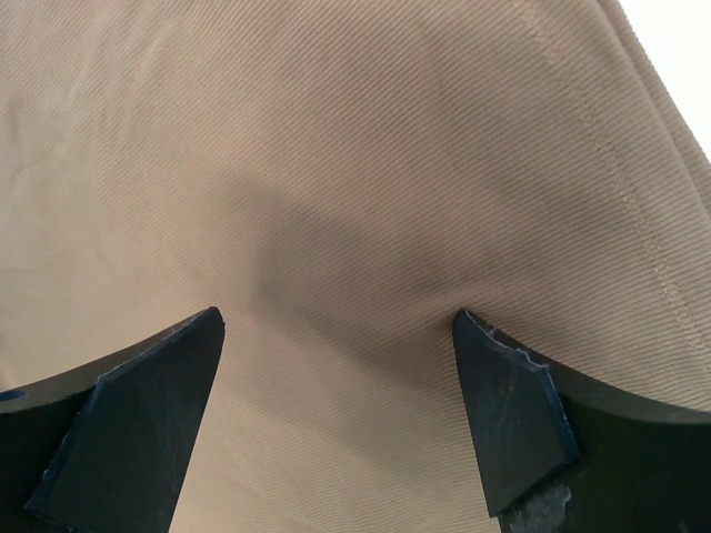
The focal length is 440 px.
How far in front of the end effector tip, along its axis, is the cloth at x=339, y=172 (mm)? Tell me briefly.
41 millimeters from the fingertips.
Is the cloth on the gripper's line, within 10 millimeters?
nope
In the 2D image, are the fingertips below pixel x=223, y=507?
Nope.
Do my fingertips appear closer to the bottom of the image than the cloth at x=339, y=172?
Yep.
